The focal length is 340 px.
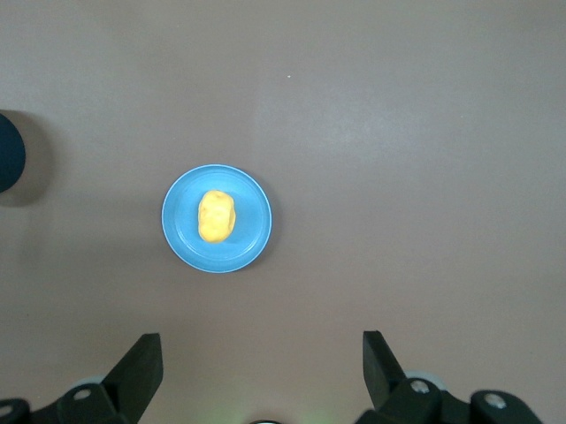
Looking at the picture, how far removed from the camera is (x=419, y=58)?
1.946 ft

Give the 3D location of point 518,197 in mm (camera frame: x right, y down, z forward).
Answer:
(432, -30, 627)

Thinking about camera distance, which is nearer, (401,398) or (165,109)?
(401,398)

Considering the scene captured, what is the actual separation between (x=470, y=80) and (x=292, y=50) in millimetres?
318

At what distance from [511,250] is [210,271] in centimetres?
56.8

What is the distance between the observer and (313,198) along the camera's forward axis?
63.5 cm

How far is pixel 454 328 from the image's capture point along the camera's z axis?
2.195ft

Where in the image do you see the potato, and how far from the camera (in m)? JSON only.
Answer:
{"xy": [216, 216], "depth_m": 0.589}

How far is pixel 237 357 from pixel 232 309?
0.10 metres

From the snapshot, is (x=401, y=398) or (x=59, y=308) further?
(x=59, y=308)

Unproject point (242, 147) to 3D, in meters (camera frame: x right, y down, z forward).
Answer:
(-0.077, -0.119, 0.623)

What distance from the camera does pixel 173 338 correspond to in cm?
68.4

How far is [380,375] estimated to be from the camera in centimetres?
12.0

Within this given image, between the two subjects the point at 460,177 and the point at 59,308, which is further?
the point at 59,308

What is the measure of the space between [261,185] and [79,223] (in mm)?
358

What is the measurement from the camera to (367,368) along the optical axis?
142 millimetres

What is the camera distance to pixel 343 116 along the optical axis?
611mm

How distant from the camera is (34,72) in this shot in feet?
1.99
